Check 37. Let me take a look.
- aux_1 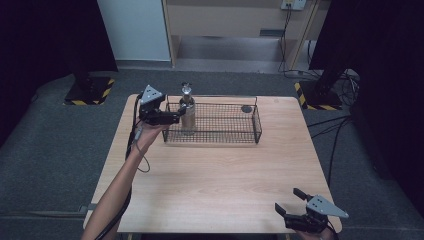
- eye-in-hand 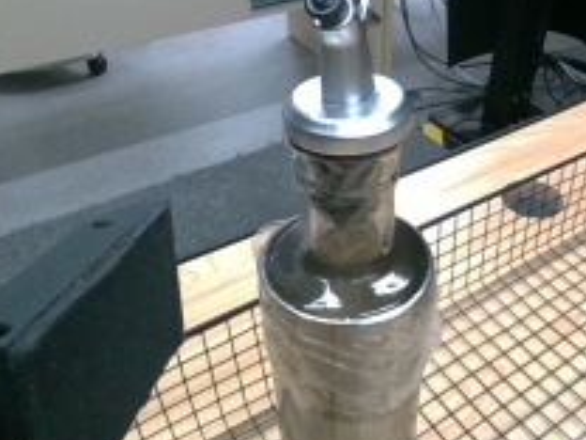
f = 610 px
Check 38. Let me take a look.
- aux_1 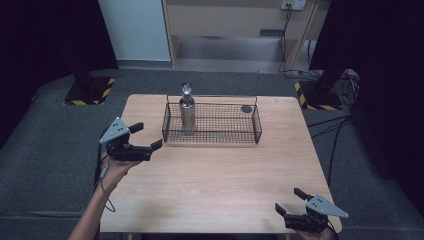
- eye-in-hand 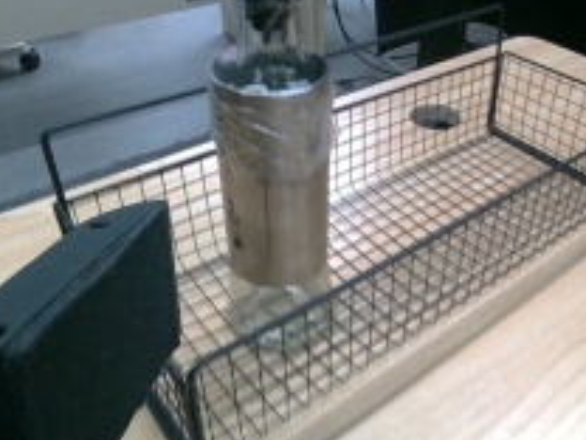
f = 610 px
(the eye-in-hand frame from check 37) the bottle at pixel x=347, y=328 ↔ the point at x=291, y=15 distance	6.8 feet.
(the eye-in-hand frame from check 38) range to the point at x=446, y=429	1.0 feet.
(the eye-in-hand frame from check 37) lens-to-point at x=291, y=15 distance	6.9 feet.
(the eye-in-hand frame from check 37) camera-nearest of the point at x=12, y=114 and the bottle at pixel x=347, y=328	The bottle at pixel x=347, y=328.
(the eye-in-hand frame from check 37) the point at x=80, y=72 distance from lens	6.7 feet.
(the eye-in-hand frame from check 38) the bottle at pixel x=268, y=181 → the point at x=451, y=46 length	4.8 feet.
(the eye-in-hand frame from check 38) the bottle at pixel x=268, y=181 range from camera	0.9 feet.
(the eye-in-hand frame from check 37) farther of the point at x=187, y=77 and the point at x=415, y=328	The point at x=187, y=77.
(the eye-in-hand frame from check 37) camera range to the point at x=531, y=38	4.7 feet.
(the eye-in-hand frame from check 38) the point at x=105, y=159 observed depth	5.4 feet.
